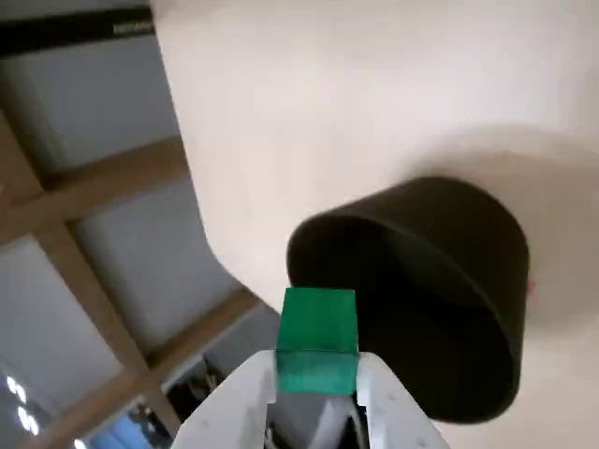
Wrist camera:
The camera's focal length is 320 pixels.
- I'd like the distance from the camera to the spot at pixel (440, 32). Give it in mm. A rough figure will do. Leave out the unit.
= 175
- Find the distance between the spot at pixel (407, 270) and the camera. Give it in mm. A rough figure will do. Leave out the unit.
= 269
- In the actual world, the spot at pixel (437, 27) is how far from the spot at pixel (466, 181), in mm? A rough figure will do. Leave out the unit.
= 87
